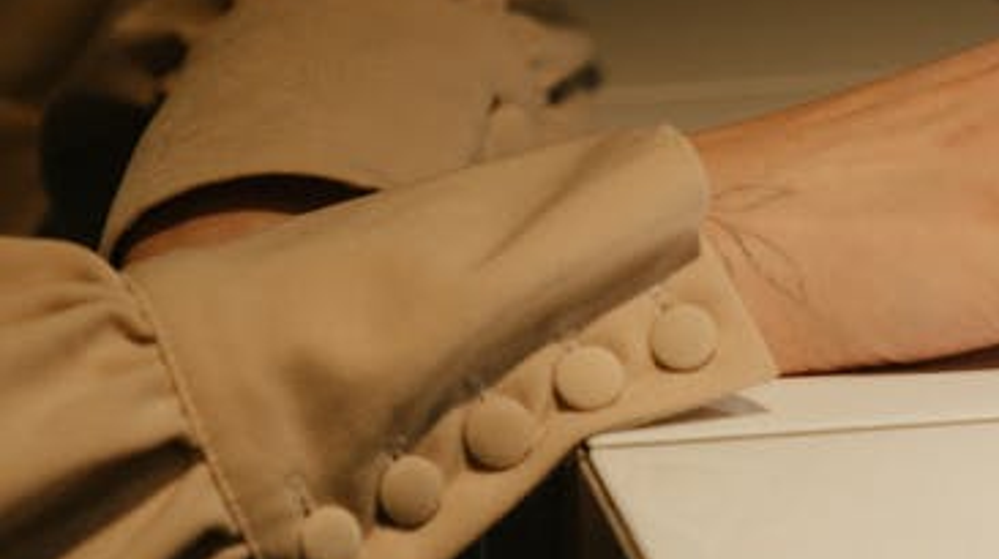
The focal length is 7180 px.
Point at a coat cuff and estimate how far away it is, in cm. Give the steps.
Location: (446, 358)
Opposite edges: (211, 464), (700, 235)
Size in the image = √((700 − 211)² + (464 − 235)²) = 540 px
True size ≈ 9.3 cm
Distance from the camera = focal length × true size ÷ size in the image = 7180 × 9.3 ÷ 540 = 123.7 cm
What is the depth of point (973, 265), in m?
1.306
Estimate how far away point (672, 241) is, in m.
1.263
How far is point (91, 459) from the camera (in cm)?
120.4
